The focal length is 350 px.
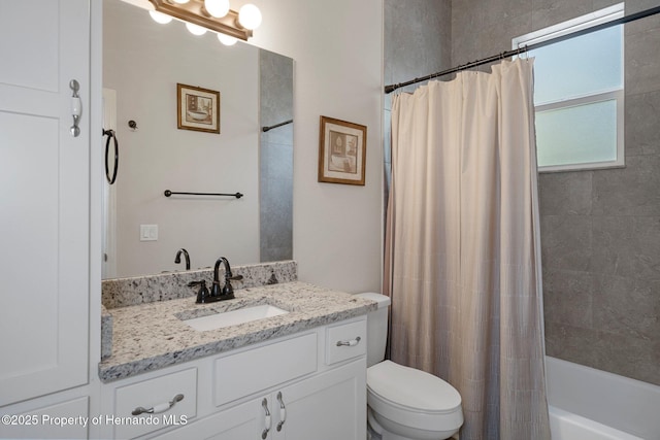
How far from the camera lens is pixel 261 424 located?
1108mm

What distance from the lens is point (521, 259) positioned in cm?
164

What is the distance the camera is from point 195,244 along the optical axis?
5.01 ft

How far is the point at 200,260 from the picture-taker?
154cm

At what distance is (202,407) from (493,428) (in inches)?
59.8

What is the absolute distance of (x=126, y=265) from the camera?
1.35m

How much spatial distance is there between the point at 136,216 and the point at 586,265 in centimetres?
252

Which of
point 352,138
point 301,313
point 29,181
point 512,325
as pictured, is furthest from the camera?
point 352,138

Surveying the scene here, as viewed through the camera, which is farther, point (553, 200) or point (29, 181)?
point (553, 200)

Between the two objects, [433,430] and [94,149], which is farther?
[433,430]

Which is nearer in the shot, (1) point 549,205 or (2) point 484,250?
(2) point 484,250

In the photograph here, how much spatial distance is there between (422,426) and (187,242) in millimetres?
1282

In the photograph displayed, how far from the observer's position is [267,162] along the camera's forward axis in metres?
1.73

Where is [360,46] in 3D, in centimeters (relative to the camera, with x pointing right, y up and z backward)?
(19, 110, -219)

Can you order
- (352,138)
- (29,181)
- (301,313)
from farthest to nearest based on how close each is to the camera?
(352,138)
(301,313)
(29,181)

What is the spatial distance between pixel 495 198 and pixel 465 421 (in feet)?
3.80

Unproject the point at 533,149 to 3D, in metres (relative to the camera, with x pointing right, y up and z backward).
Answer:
(0.97, 0.33, -1.64)

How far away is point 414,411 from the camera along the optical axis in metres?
1.49

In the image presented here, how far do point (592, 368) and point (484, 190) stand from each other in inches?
55.6

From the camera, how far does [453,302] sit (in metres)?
1.95

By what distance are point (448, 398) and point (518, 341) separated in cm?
43

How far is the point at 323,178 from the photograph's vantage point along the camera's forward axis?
1.98 m

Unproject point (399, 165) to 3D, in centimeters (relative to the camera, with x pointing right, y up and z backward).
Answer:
(45, 35, -221)
